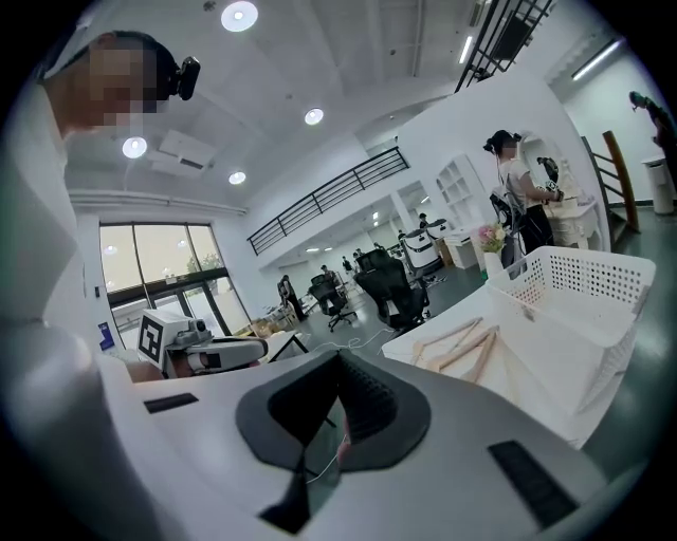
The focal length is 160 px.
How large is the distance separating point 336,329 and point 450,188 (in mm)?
3495

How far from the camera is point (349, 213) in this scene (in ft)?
14.89

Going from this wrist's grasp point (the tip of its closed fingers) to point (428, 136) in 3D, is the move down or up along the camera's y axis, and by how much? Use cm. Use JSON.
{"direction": "up", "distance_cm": 268.6}

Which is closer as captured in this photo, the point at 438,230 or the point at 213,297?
the point at 438,230

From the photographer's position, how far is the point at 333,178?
441.8 cm

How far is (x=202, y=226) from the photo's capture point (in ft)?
13.50

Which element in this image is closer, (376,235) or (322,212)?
(322,212)

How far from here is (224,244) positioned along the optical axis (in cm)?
441.5

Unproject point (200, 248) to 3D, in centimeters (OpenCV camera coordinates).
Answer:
(-414.1, -70.4, 385.4)

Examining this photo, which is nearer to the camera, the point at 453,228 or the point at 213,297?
the point at 453,228

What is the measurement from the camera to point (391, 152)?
407.5cm

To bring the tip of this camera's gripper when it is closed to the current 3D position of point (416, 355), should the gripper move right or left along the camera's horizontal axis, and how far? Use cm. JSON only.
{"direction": "right", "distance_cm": 29.0}

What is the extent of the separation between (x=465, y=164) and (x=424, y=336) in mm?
2779

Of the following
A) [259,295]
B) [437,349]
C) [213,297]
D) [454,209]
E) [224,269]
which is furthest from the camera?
[259,295]

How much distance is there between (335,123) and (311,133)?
788 mm

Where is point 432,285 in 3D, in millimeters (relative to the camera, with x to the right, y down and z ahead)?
(1745, 253, 2791)

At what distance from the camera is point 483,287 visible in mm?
638

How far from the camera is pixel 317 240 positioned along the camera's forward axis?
5.28 metres

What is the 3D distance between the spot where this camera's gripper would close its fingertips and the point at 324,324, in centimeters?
373.3

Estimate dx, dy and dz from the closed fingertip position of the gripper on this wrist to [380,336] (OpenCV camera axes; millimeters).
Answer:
(576, 854, 2036)

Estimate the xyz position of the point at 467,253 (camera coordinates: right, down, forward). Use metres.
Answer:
(2.345, -0.360, 2.500)

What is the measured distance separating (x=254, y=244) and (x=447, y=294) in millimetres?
5814

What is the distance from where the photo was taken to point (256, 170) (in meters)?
4.21

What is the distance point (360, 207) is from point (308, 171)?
6.672 feet

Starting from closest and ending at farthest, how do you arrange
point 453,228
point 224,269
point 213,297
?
point 453,228, point 213,297, point 224,269

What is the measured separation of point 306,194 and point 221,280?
3.72 metres

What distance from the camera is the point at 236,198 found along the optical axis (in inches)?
186.60
